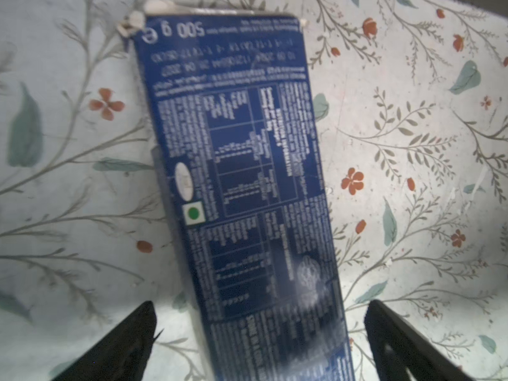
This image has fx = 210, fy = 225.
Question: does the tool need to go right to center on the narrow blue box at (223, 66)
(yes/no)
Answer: no

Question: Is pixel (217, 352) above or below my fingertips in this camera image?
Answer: below

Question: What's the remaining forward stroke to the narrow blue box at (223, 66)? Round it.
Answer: 0.03 m

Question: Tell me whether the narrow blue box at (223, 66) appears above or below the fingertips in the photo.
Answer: above

